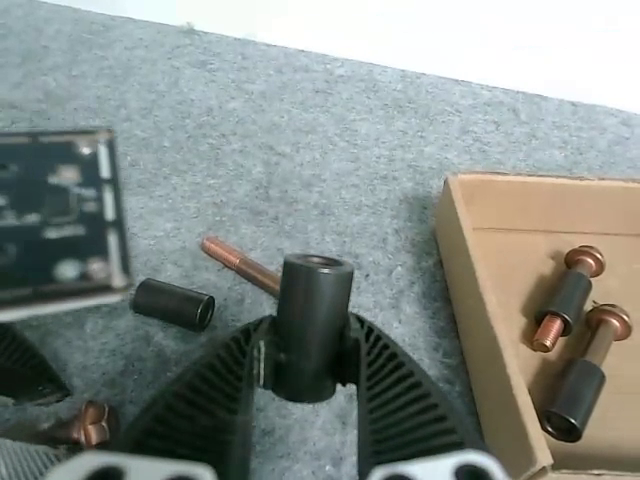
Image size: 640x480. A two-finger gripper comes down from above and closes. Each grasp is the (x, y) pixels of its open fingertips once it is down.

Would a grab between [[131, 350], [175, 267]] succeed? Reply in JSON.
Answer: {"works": true}

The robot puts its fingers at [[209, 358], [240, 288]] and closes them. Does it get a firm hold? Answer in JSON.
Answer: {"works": false, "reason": "slips"}

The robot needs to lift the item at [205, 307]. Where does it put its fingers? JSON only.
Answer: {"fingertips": [[153, 346], [190, 278]]}

